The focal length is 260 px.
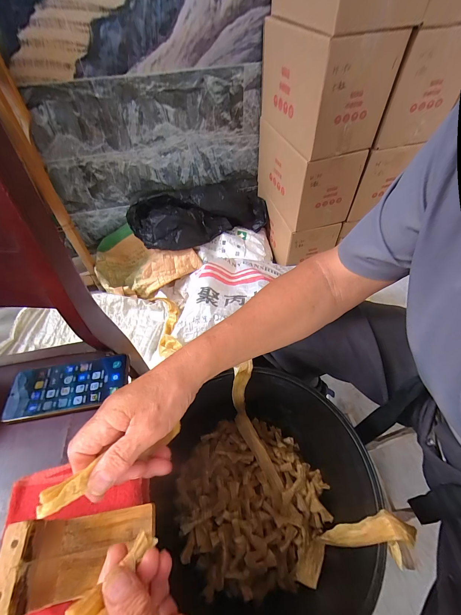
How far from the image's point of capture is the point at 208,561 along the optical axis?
17.10 inches

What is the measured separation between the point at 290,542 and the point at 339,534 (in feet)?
0.496

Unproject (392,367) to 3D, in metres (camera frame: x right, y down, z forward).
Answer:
(0.242, 0.090, 0.389)

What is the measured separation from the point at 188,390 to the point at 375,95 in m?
0.855

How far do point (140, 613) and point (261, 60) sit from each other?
1.390 m

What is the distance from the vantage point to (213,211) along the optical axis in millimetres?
1043

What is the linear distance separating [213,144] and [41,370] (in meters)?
0.997

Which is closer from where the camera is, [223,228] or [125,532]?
[125,532]

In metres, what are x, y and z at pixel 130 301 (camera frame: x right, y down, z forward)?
(-0.359, -0.022, 0.934)

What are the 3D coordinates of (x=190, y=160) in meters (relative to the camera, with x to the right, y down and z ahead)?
(-0.159, -0.579, 1.027)

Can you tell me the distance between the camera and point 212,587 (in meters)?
0.394

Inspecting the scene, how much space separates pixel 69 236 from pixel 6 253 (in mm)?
693

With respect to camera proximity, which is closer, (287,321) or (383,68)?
(287,321)

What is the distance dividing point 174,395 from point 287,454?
440 millimetres

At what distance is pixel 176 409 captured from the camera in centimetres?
23.7

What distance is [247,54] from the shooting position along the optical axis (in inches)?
37.20

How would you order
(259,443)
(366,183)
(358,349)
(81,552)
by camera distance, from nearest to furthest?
(81,552)
(358,349)
(259,443)
(366,183)

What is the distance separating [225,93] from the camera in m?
0.952

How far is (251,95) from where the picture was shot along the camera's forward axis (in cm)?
100.0

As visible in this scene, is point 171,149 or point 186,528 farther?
point 171,149

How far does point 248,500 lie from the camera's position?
18.61 inches

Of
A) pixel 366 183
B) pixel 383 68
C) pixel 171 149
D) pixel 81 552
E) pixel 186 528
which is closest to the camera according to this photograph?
pixel 81 552

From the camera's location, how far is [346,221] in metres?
0.957
